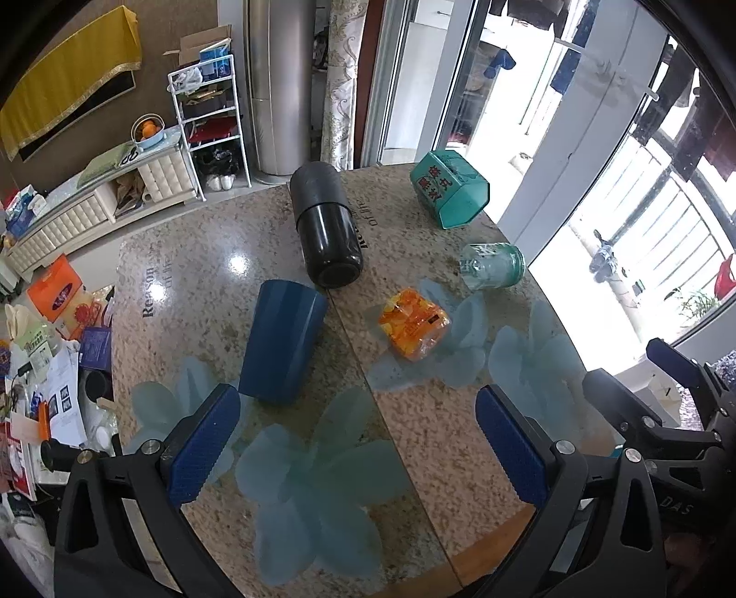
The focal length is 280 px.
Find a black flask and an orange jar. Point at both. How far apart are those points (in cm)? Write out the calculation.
Black flask: at (324, 235), depth: about 31.1 cm
Orange jar: at (412, 327), depth: about 27.5 cm
Gap across the image: about 13.6 cm
Depth gap = 31.1 - 27.5 = 3.6 cm
Straight-line distance = sqrt(gap across the image^2 + depth gap^2) = sqrt(13.6^2 + 3.6^2) = 14.1 cm
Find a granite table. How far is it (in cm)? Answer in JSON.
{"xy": [193, 276], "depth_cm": 34.2}
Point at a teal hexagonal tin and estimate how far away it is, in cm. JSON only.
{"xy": [449, 189], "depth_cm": 36.3}
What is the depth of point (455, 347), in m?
0.336
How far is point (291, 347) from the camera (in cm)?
25.7
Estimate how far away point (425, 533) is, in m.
0.225
